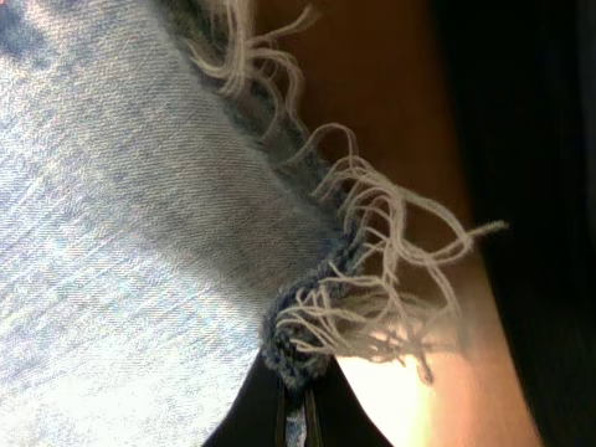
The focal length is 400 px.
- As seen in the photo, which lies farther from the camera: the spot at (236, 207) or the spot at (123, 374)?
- The spot at (123, 374).
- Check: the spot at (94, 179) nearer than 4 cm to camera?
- Nope.
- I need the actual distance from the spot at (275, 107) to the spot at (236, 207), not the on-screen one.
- 2.2 cm.
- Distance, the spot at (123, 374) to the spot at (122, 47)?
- 8.1 cm.
